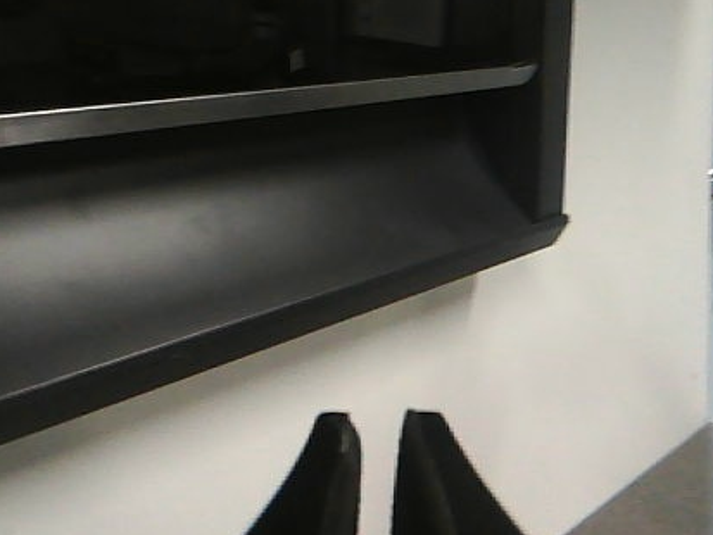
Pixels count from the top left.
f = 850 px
In terms of distance to the camera, which is greater: the spot at column 209, row 163 or the spot at column 544, row 81?
Answer: The spot at column 544, row 81
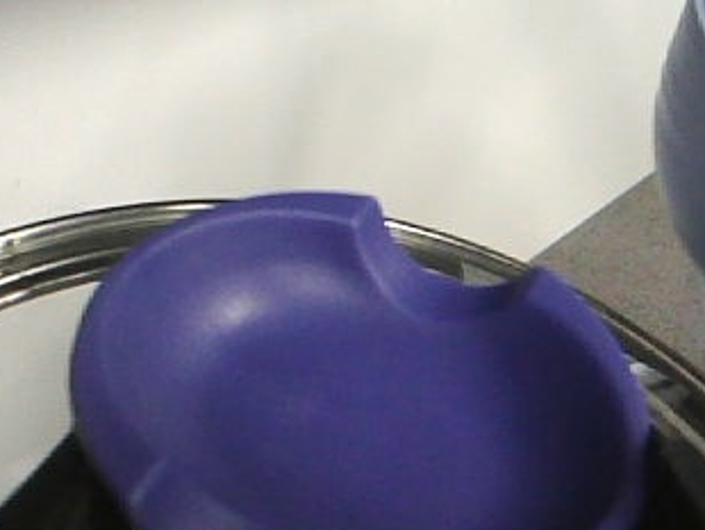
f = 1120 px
In terms of distance to the camera, which is greater: the spot at column 133, row 296 or the spot at column 697, row 317?
Answer: The spot at column 697, row 317
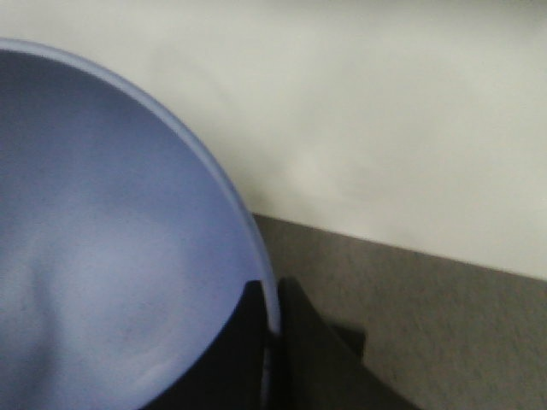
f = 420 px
In terms of distance to the camera, which is greater: the spot at column 291, row 109 or the spot at column 371, row 27?
Answer: The spot at column 291, row 109
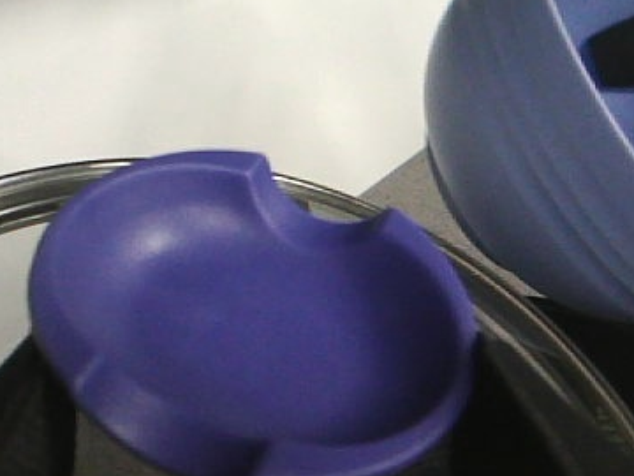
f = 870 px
In terms of distance to the camera, which is greater: the spot at column 375, row 379 or the spot at column 430, row 4?
Answer: The spot at column 430, row 4
